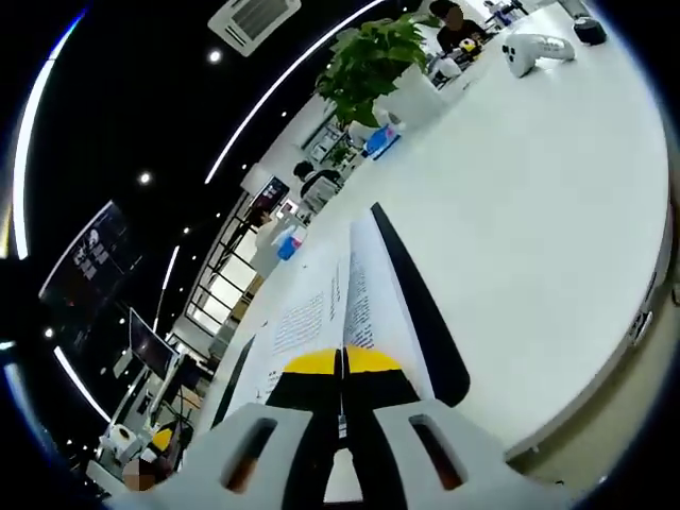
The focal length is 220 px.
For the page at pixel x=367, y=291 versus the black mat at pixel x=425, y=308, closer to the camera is the black mat.
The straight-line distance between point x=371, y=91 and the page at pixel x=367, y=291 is 46.5 centimeters.
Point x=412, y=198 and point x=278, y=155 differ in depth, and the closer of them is point x=412, y=198.
